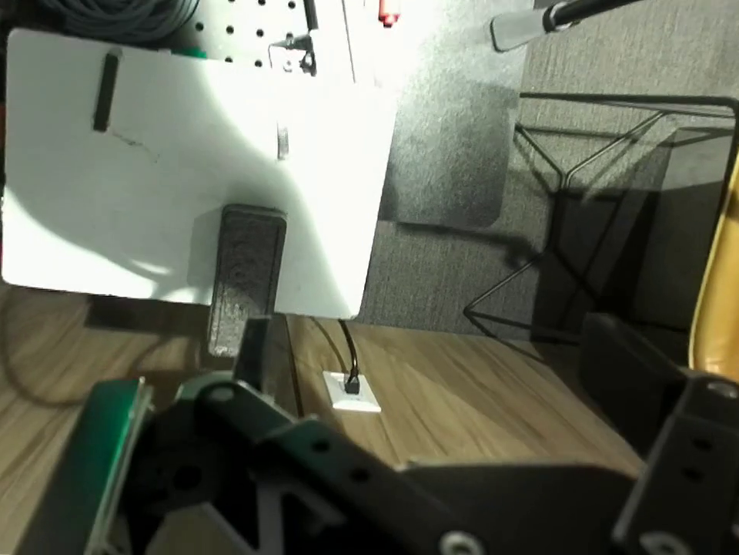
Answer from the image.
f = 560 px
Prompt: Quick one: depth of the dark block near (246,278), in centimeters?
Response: It's 45.7 cm away.

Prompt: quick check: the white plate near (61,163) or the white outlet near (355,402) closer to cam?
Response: Looks like the white plate.

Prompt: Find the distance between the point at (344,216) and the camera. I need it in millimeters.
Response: I'd estimate 474 mm.

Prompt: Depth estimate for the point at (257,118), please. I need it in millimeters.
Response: Depth: 442 mm.

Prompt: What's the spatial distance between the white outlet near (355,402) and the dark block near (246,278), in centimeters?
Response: Roughly 57.1 cm.

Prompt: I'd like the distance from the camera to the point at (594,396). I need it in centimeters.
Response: 15.8 cm from the camera.

